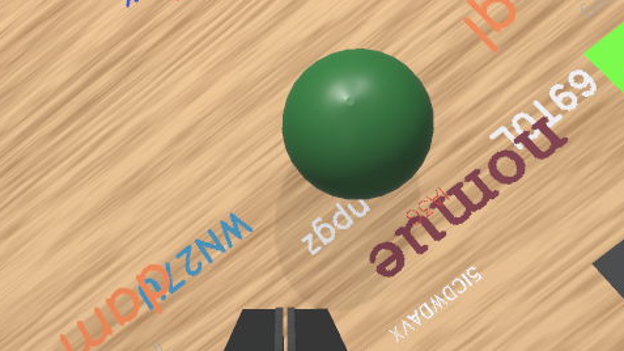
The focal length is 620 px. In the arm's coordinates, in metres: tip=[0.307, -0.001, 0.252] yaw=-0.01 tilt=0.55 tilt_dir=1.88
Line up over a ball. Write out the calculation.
Ball: at (357, 123)
Where the gripper would land: (355, 310)
Offset right in the image: about 0.008 m
Offset up in the image: about 0.072 m
Image right, in the arm's axes = (cos(yaw), sin(yaw)) = (cos(-0.01), sin(-0.01)) = (1.000, -0.010)
Image up, in the arm's axes = (-sin(yaw), cos(yaw)) = (0.010, 1.000)
Move = offset right * image right + offset up * image up = 0.008 * (1.000, -0.010) + 0.072 * (0.010, 1.000) = (0.009, 0.072) m
Goal = tip + move = (0.307, -0.001) + (0.009, 0.072) = (0.316, 0.071) m
Distance to move = sqrt(0.009^2 + 0.072^2) = 0.073 m
Lined up before moving (within 0.02 m)? 0.073 >= 0.02, so no
